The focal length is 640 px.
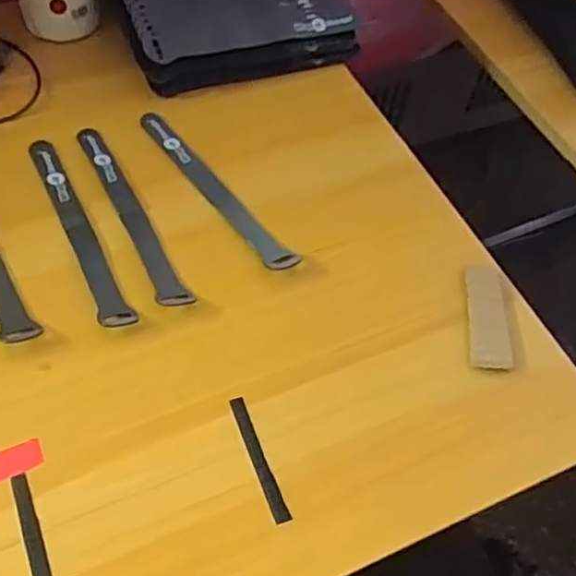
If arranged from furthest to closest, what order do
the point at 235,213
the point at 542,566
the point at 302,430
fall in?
the point at 542,566
the point at 235,213
the point at 302,430

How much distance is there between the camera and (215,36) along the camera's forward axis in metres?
0.58

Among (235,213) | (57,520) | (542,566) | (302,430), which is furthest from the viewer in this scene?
(542,566)

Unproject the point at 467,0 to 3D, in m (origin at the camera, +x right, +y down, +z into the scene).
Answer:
(0.194, -0.310, 0.737)

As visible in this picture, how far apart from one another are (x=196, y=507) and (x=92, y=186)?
0.26m

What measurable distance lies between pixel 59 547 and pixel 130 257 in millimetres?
205

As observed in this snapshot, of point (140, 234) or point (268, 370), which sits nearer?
point (268, 370)

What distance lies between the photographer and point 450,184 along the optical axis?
1.31 meters

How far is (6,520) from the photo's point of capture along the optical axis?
1.174ft

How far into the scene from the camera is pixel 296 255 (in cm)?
47.7

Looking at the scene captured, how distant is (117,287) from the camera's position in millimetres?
448

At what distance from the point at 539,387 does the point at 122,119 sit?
1.274 feet

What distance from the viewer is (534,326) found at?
0.47 meters

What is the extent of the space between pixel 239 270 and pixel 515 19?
1.521 feet

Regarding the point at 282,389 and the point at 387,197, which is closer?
the point at 282,389

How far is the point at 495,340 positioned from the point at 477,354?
0.02 m

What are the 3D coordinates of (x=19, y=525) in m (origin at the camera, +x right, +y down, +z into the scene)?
(-0.156, 0.138, 0.357)

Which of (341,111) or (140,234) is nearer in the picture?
(140,234)

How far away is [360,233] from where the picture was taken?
1.623ft

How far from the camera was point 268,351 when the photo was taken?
0.43 meters

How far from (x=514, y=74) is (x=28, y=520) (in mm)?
617

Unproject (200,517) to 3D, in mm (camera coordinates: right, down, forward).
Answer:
(-53, 138, 375)

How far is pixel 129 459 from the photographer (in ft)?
1.27
